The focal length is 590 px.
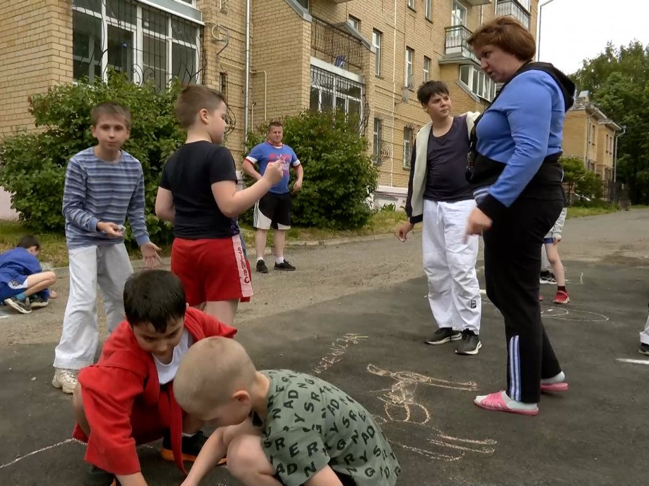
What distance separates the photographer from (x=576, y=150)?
50.2m

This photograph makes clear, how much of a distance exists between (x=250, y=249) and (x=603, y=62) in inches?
2809

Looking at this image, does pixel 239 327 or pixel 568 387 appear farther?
pixel 239 327

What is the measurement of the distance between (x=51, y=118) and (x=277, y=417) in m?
7.46

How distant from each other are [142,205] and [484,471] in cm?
246

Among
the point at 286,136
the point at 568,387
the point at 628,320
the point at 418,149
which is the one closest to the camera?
the point at 568,387

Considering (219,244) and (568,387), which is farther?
(568,387)

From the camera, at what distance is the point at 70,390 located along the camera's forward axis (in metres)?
3.18

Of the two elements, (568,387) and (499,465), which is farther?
(568,387)

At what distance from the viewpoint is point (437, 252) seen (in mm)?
4493

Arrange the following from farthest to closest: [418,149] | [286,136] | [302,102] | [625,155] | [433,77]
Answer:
[625,155]
[433,77]
[302,102]
[286,136]
[418,149]

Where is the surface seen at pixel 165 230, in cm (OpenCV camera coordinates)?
(-227, -18, 838)

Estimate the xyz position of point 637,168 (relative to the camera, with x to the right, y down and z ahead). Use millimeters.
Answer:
(30430, -7260, 59914)

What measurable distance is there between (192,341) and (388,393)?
146cm

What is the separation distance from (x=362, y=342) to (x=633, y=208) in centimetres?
4500

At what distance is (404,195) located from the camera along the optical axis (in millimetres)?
20801

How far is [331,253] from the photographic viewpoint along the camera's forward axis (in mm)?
10104

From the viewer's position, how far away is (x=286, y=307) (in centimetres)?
563

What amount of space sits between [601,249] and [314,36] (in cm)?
979

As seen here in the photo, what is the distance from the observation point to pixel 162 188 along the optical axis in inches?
123

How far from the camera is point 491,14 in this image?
3095 cm

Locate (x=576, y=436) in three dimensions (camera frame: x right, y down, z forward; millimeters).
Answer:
(1178, 907, 2861)

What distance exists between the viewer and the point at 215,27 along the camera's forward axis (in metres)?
13.6
